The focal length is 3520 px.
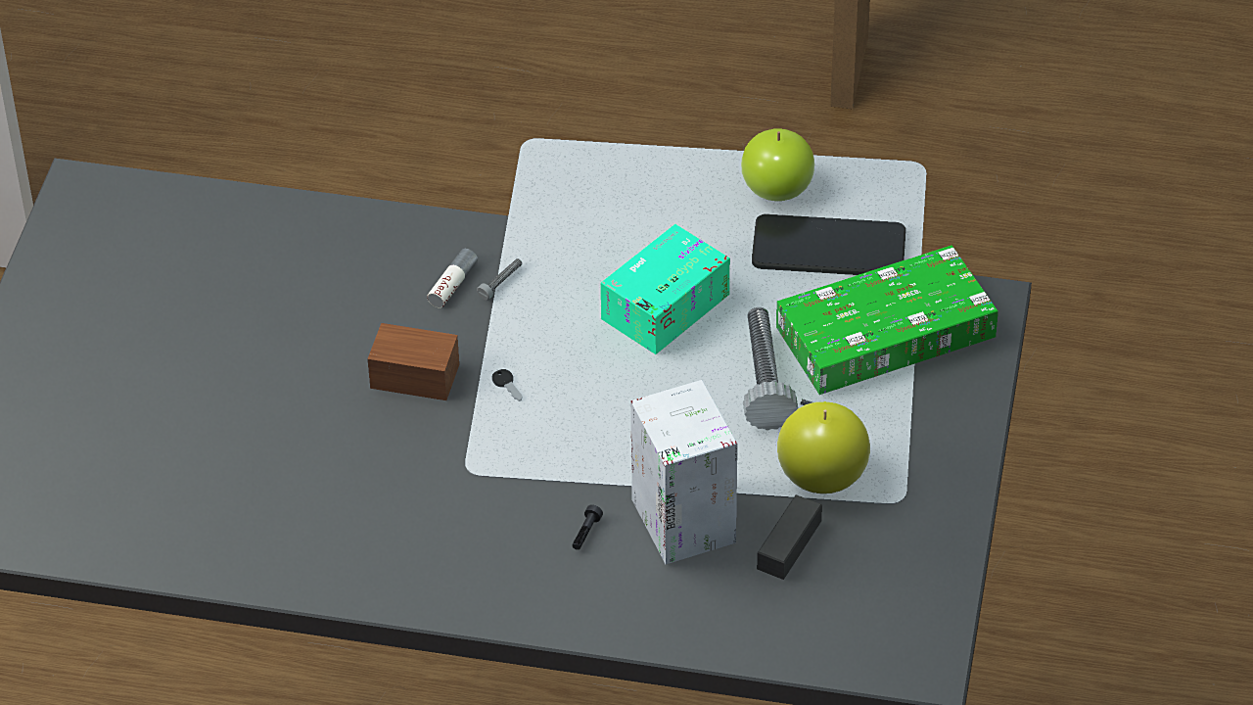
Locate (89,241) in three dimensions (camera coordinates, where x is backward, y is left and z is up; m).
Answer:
(-3.318, 0.505, 0.105)

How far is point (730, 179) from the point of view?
132.42 inches

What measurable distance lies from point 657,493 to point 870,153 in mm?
1824

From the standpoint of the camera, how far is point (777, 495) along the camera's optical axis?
308.9 centimetres

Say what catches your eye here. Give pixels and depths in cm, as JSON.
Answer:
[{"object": "box", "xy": [886, 319], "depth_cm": 318.5}]

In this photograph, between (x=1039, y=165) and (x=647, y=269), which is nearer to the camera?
(x=647, y=269)

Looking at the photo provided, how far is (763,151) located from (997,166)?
147.5cm

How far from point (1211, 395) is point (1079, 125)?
1.681ft

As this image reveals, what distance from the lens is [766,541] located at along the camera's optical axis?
3.023 meters

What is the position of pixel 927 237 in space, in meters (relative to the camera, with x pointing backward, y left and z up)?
(-4.639, -0.396, 0.151)

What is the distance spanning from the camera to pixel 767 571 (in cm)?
302.6

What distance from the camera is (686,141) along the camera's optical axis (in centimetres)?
477.0

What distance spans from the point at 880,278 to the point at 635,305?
228 mm

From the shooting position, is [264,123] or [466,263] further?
[264,123]

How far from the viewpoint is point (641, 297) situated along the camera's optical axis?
10.460 feet

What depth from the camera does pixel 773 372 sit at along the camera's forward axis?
10.336ft

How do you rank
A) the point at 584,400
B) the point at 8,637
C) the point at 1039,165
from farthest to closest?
the point at 1039,165 → the point at 8,637 → the point at 584,400

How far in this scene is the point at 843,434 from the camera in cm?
304.3
